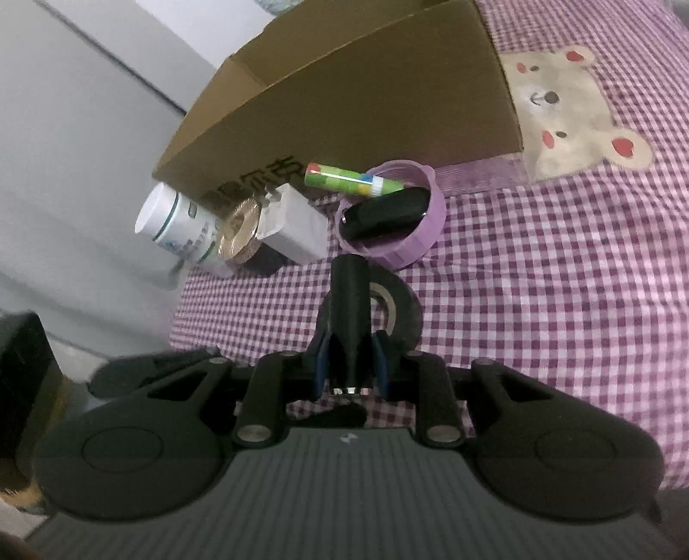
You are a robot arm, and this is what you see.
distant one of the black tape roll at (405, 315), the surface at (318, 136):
the surface at (318, 136)
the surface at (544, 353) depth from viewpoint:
12.8 cm
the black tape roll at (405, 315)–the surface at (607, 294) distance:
10.5 cm
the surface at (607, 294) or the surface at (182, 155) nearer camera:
the surface at (607, 294)
